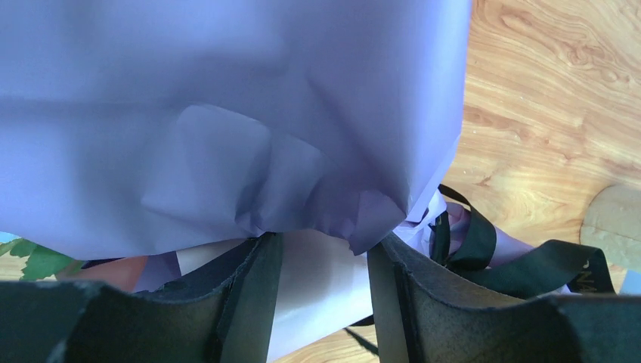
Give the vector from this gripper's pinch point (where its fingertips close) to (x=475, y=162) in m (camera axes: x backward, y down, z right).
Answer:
(-0.181, -0.041, 0.153)

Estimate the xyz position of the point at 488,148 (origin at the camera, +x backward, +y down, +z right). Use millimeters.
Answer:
(-335, -38, 167)

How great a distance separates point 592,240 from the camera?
473 millimetres

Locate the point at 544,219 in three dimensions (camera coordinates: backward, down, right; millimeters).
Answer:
(-425, 46, 287)

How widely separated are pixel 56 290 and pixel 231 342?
0.039m

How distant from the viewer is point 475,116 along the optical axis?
1.028ft

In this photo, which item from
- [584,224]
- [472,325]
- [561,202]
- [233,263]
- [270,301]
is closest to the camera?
[472,325]

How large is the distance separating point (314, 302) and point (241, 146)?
7.3cm

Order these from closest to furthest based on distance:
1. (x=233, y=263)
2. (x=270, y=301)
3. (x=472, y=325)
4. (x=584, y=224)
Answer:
(x=472, y=325), (x=233, y=263), (x=270, y=301), (x=584, y=224)

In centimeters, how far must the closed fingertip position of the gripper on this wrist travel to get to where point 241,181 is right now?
4.5

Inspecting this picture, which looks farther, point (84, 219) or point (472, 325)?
point (84, 219)

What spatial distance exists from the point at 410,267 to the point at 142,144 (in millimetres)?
103

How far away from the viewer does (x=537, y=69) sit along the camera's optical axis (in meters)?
0.342

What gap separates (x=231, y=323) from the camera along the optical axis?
64 mm

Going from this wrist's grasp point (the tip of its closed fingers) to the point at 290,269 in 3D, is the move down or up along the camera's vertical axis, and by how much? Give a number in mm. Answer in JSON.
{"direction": "down", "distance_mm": 18}

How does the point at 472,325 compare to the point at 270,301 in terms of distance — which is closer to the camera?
the point at 472,325

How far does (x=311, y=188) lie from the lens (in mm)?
122

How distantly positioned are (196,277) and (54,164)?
7.7 cm

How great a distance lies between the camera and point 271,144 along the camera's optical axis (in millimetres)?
122

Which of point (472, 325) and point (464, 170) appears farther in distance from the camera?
point (464, 170)

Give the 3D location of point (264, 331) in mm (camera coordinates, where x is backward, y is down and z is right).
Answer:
(-100, 45, -19)

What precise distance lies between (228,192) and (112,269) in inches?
2.19

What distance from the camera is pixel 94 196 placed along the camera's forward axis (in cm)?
11.9

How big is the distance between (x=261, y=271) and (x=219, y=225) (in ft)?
0.129

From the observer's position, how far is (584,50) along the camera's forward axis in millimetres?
375

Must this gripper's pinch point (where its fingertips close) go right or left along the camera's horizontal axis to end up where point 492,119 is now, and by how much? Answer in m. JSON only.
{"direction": "right", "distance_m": 0.168}

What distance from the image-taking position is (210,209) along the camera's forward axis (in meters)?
0.123
